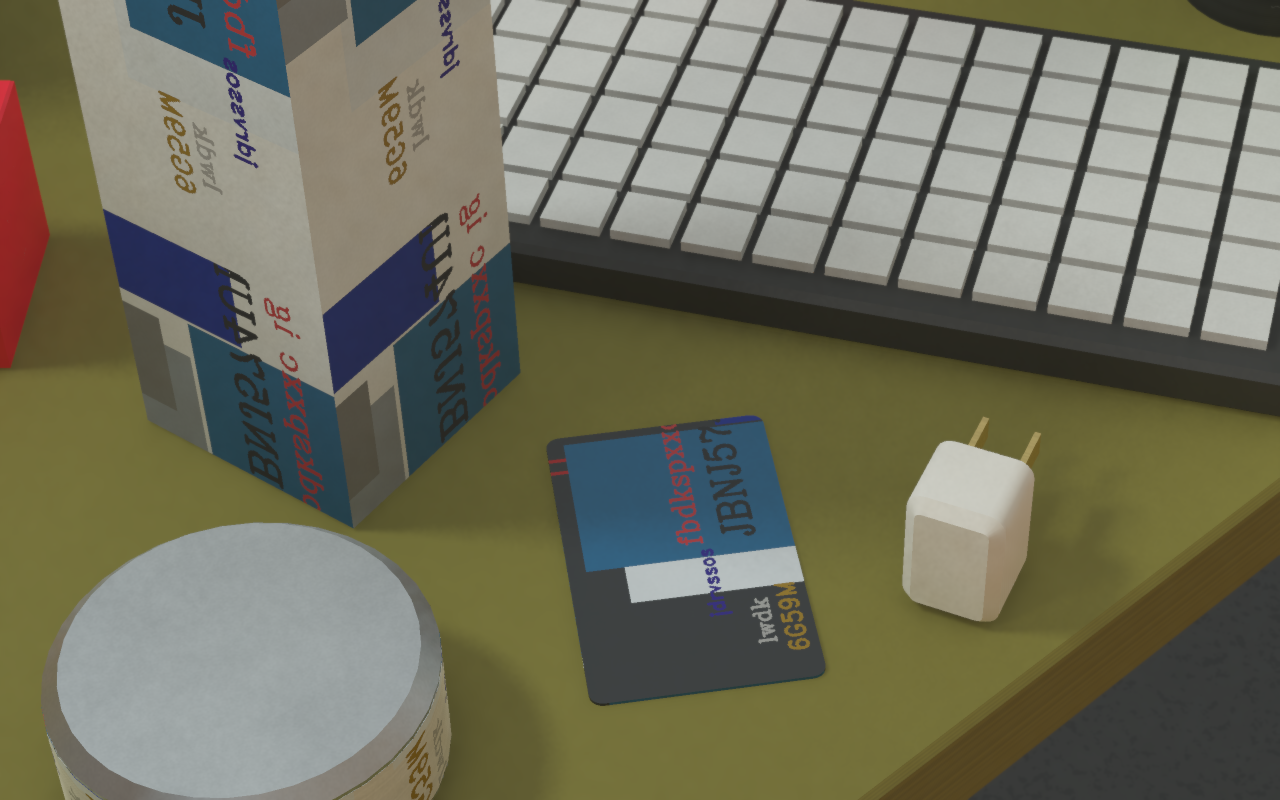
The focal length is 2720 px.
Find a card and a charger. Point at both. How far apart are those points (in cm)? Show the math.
Card: pixel (681, 561), depth: about 63.9 cm
Charger: pixel (969, 527), depth: about 60.1 cm
Gap in the image plane: about 6.4 cm
Depth gap = 63.9 - 60.1 = 3.8 cm
Distance = sqrt(gap in the image plane^2 + depth gap^2) = sqrt(6.4^2 + 3.8^2) = 7.4 cm
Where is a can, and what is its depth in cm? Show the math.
Location: (250, 674)
Edge pixels: (46, 661), (442, 661)
Size in pixels = 442 - 46 = 396 px
True size: about 8.4 cm
Distance = focal length * true size / size in pixels = 2720 * 8.4 / 396 = 57.7 cm
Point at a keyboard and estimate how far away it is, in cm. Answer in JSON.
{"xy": [904, 183], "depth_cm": 71.3}
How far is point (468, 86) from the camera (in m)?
0.616
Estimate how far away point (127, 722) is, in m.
0.563
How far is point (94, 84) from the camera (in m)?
0.603
